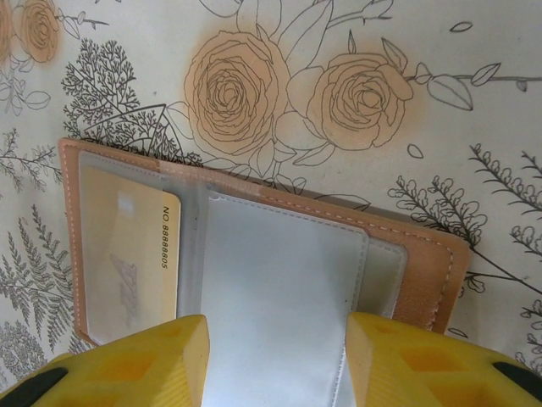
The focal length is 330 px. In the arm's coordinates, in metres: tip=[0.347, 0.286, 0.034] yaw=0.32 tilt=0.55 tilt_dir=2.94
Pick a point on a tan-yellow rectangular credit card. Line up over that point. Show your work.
Tan-yellow rectangular credit card: at (130, 220)
Going straight down, the gripper lands at: (299, 306)
Gap right in the picture ≈ -0.072 m
Gap up in the picture ≈ 0.023 m
Picture right, in the arm's axes = (cos(yaw), sin(yaw)) = (cos(0.32), sin(0.32)) = (0.949, 0.315)
Picture up, in the arm's axes = (-sin(yaw), cos(yaw)) = (-0.315, 0.949)
Move = gap right × picture right + gap up × picture up = -0.072 × (0.949, 0.315) + 0.023 × (-0.315, 0.949) = (-0.076, -0.001) m
New position = tip + move = (0.347, 0.286) + (-0.076, -0.001) = (0.271, 0.285) m
Length of the move = √((-0.076)² + (-0.001)²) = 0.076 m
Already lined up (within 0.02 m)? 0.076 ≥ 0.02, so no
